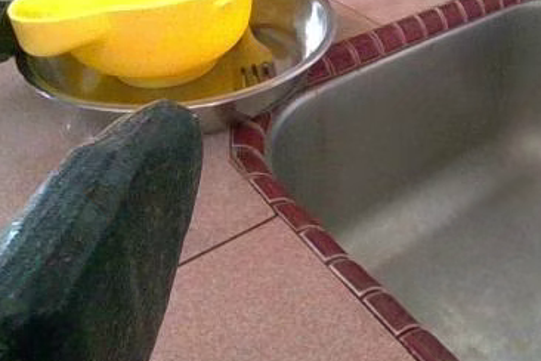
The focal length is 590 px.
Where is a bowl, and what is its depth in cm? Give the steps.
Location: (147, 11)
Edges: (14, 29), (250, 0)
Apparent size = sqrt((250 - 14)**2 + (29 - 0)**2) = 238 px
Physical size ~ 11.3 cm
Depth = focal length * physical size / apparent size = 590 * 11.3 / 238 = 28.0 cm
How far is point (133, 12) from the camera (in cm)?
27.3
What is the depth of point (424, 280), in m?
0.401
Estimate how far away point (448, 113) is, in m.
0.429
